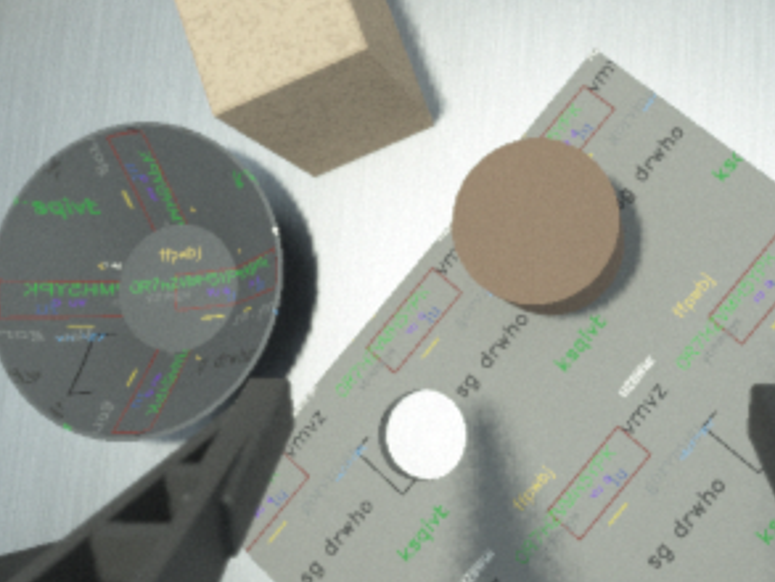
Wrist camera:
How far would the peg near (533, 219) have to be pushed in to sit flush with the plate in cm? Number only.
3.7
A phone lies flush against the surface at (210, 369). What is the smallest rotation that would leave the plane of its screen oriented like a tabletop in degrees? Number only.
48
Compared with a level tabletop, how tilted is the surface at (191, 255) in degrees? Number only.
0
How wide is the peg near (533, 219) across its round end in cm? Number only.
4.1
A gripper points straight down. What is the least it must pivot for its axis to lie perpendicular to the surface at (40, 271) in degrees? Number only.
48
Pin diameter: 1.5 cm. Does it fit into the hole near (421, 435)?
Yes
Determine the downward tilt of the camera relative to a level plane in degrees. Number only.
73
